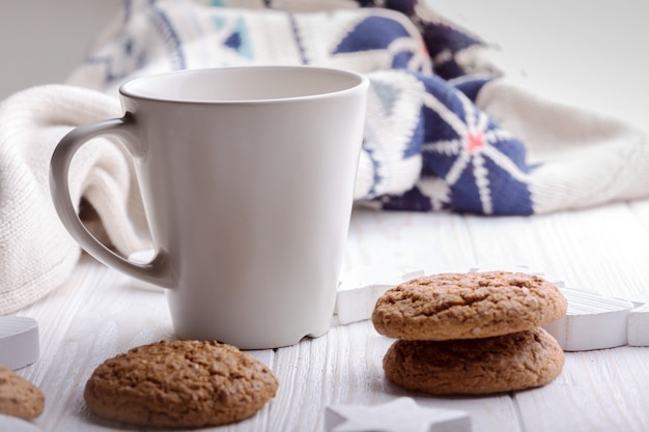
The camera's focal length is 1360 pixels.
Estimate the mug handle's real width, not how big it looks in the image. Round it. Answer in a sentence.
Answer:
To grasp the mug handle, the gripper must open about 4 cm.
How wide do my fingers need to spread to hold the white ceramic mug? Round it. Tell me briefly.
Answer:
Measured across, the white ceramic mug comes to 10 cm.
How much is the distance from the stack of cookies located at (470,332) to the mug rim located at (196,72)? Round it. Answer in a sentence.
Answer:
The segment joining the stack of cookies located at (470,332) and the mug rim located at (196,72) has a length of 17 cm.
I need the length of the mug rim. Round it. Tell me briefly.
Answer:
At its longest, the mug rim measures roughly 9 cm.
